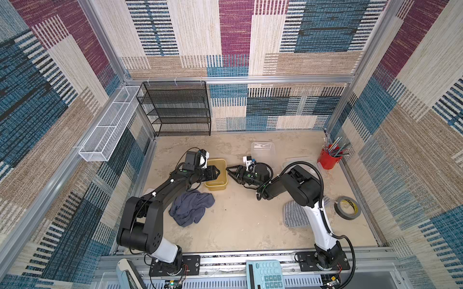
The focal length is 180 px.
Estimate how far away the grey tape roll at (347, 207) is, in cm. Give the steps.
Physical size ≈ 11.2 cm
Opposite edges: (347, 195), (347, 219)
Size in the image = 219 - 195 = 24 px
Distance = focal length × physical size / size in the image = 180 × 11.2 / 24 = 84.0 cm
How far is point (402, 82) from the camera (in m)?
0.707
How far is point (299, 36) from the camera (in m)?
0.816
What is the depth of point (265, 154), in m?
1.115
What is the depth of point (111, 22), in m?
0.760
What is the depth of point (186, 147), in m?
1.162
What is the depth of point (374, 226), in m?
0.882
